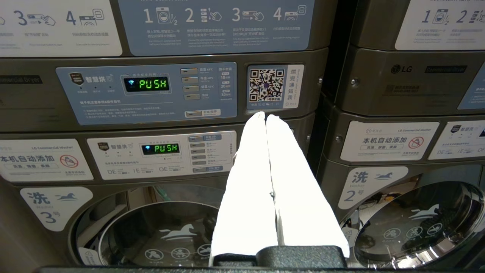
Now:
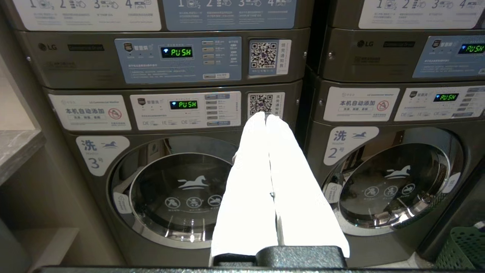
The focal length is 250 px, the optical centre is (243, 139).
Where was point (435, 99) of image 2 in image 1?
[481, 134]
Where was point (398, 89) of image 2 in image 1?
[437, 123]
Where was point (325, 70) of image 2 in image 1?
[346, 100]
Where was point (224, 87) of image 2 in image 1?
[213, 126]
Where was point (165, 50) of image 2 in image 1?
[130, 81]
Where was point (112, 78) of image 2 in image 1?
[59, 118]
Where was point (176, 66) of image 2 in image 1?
[147, 103]
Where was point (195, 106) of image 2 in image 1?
[176, 150]
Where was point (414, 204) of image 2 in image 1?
[438, 243]
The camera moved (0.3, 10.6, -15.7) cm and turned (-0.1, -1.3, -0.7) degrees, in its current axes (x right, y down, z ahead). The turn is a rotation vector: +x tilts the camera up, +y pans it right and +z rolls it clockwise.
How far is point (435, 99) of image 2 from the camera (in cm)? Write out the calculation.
Same point in image 1: (481, 134)
Lens distortion: small
Corrected for the turn = (481, 134) rotated by (0.1, 1.3, 0.7) degrees = (492, 136)
Parallax in x = 492 - 435 = 57 px
Pixels from centre = 492 - 243 = 249 px
Depth = (focal length * move right - pixels from centre * move ahead) / parallax = (250 * 0.3 - 249 * (-15.7)) / 57 = (75 - (-3909.3)) / 57 = 3984.3 / 57 = 69.9 cm
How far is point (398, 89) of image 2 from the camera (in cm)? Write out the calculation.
Same point in image 1: (437, 123)
Lens distortion: small
Corrected for the turn = (437, 123) rotated by (0.1, 1.3, 0.7) degrees = (446, 125)
Parallax in x = 446 - 398 = 48 px
Pixels from centre = 446 - 243 = 203 px
Depth = (focal length * move right - pixels from centre * move ahead) / parallax = (250 * 0.3 - 203 * (-15.7)) / 48 = (75 - (-3187.1)) / 48 = 3262.1 / 48 = 68.0 cm
